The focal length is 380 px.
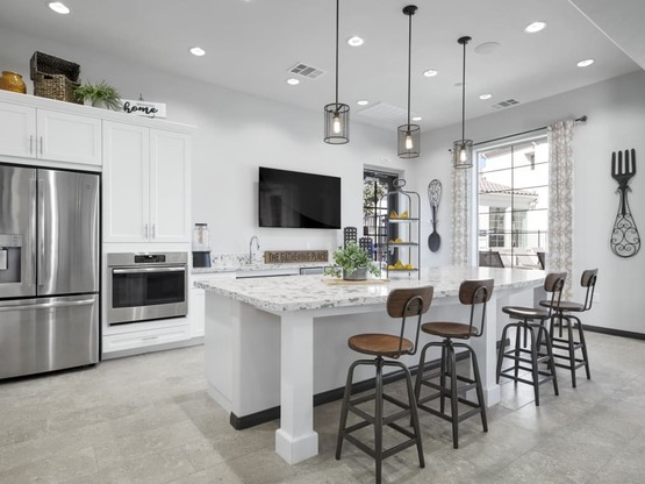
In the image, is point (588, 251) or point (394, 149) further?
point (394, 149)

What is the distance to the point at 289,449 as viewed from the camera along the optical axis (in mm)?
2011

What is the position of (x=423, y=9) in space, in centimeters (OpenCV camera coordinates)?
(91, -209, 343)

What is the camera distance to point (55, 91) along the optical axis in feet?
11.6

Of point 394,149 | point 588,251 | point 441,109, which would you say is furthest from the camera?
point 394,149

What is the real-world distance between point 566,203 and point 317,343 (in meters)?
4.38

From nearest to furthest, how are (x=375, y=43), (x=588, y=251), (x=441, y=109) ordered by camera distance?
(x=375, y=43) → (x=588, y=251) → (x=441, y=109)

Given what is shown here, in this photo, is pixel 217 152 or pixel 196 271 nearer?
pixel 196 271

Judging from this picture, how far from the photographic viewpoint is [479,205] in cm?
665

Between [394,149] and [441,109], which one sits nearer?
[441,109]

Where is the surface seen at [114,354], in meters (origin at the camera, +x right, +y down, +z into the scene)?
(-2.09, 1.13, 3.84)

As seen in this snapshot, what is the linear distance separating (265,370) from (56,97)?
3.20m

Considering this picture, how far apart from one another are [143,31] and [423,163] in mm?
5136

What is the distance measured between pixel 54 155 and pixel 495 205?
6134 mm

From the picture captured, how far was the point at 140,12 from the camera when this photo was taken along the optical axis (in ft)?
11.5

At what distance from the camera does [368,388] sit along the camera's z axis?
3.00m

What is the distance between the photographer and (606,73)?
15.5ft

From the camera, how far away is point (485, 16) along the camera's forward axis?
3.53 metres

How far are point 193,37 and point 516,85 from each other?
4.10 meters

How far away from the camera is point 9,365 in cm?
320

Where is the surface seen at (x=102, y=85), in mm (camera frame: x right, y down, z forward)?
(-2220, -1581, 3862)

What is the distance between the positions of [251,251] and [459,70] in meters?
3.57

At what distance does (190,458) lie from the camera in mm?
2068
